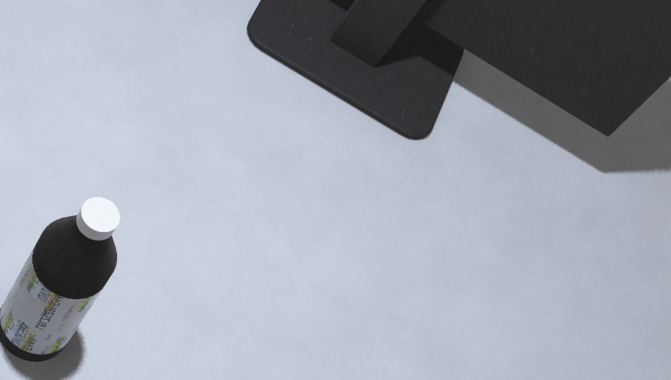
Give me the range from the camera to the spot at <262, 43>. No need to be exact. 5 feet.
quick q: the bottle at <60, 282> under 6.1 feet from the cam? yes
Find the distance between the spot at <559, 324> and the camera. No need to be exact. Somewhere near 5 feet.
